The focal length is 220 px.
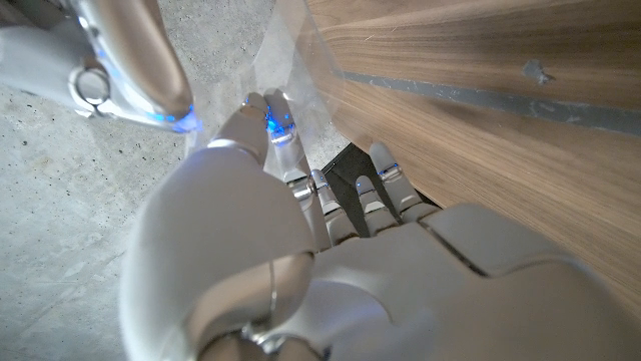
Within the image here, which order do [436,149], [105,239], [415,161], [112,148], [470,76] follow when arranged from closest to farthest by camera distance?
[470,76] < [436,149] < [415,161] < [112,148] < [105,239]

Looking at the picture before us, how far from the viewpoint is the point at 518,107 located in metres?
0.20

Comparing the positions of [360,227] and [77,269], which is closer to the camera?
[360,227]

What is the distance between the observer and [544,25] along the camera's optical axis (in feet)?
0.50

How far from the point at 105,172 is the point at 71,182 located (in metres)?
0.09

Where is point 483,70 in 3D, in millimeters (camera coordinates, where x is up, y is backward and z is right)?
(99, -208, 156)

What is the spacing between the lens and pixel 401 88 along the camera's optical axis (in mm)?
338

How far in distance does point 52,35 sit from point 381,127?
0.47m

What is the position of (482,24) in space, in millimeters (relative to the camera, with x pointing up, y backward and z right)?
(123, -186, 138)

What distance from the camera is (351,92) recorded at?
51.5 centimetres

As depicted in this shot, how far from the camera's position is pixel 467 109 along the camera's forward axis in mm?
251

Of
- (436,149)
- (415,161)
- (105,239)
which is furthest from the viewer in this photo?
(105,239)

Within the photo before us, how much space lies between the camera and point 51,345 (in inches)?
31.98

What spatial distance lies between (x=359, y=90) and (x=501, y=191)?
0.31 metres

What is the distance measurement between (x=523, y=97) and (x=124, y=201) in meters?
0.93

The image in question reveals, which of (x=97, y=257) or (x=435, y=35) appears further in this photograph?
(x=97, y=257)

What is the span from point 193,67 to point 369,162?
1.839 ft

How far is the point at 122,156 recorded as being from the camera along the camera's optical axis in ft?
2.13

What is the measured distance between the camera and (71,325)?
0.81 meters

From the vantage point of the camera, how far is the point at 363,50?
1.208 feet

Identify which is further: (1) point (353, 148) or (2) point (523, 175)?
(1) point (353, 148)

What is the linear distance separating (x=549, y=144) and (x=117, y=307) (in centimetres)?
123.3

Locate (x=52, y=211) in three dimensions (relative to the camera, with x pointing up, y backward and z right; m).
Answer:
(-0.065, -0.645, -0.760)
